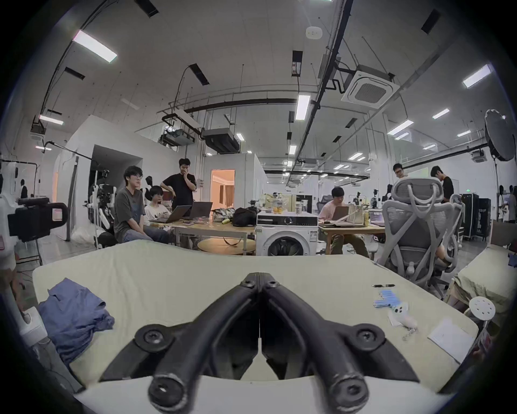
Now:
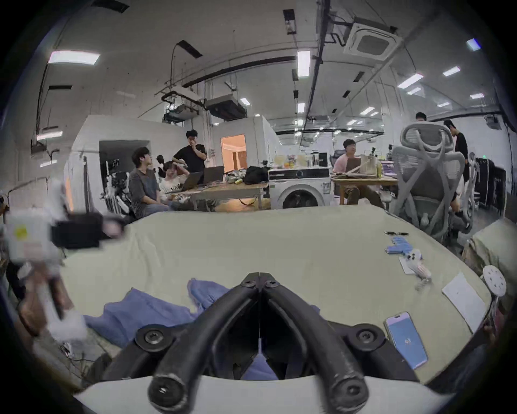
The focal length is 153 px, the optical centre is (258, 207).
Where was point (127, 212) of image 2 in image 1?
[107, 228]
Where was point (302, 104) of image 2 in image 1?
[294, 146]
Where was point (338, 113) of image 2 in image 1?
[327, 157]
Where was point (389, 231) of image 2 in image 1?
[376, 283]
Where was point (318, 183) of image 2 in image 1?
[306, 230]
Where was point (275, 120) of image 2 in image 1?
[265, 159]
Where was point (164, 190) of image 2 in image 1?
[148, 216]
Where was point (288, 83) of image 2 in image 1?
[283, 125]
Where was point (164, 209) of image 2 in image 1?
[145, 238]
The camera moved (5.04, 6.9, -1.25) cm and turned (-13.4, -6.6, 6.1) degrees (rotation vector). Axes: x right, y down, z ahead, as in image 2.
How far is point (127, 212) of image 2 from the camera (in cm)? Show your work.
In image 1: (107, 228)
Lens distortion: too large to triangulate
Estimated depth ≈ 227.2 cm
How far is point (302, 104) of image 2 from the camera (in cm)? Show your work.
In image 1: (294, 146)
Lens distortion: too large to triangulate
Estimated depth ≈ 548.0 cm
